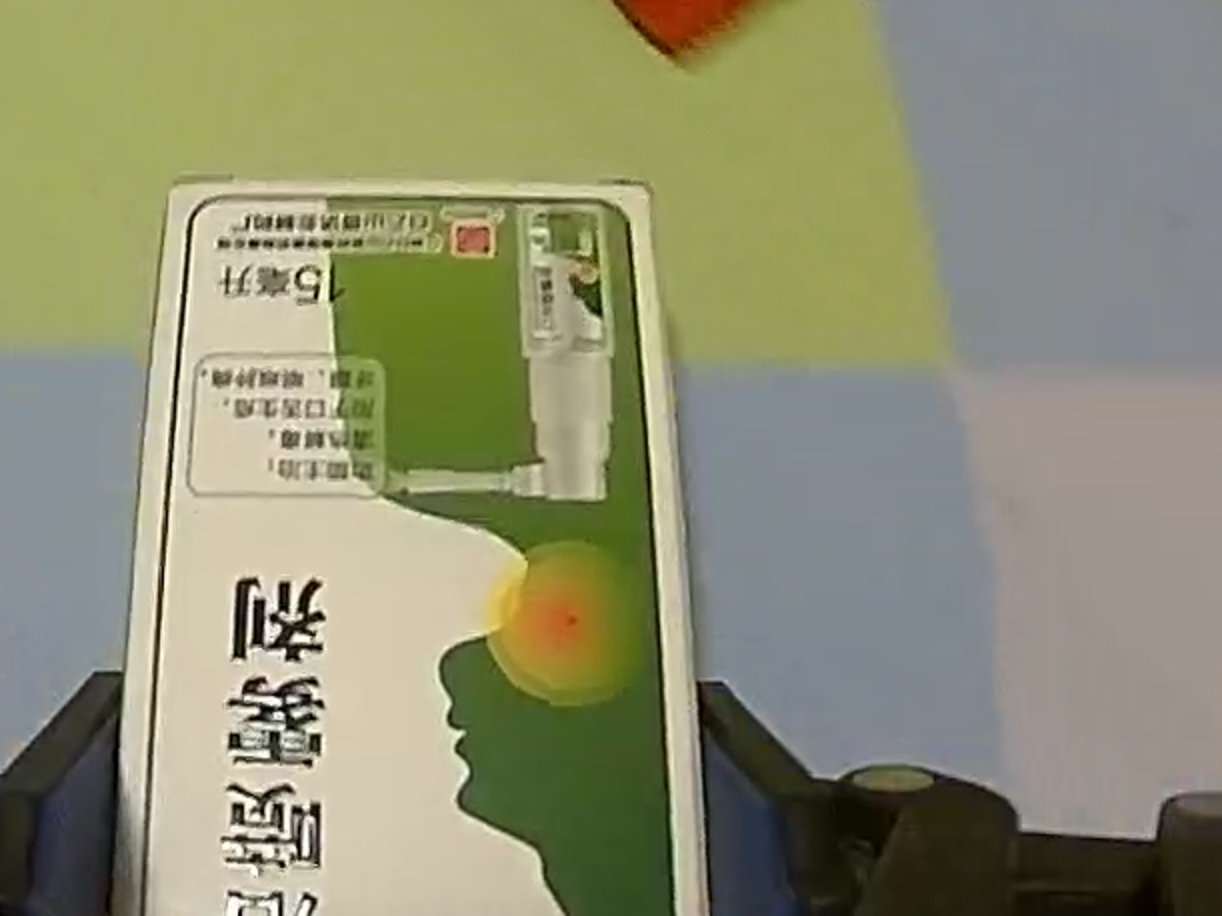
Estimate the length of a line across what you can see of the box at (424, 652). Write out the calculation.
Physical size: about 5.3 cm
Opposite edges: (131, 652), (691, 652)
Apparent size = 691 - 131 = 560 px
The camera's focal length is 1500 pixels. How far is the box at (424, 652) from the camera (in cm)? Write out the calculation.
Distance from the camera = focal length * physical size / apparent size = 1500 * 5.3 / 560 = 14.2 cm
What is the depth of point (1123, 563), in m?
0.181
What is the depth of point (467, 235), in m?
0.161
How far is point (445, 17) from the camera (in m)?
0.224
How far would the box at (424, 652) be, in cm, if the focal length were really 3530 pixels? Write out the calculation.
Distance from the camera = focal length * physical size / apparent size = 3530 * 5.3 / 560 = 33.4 cm
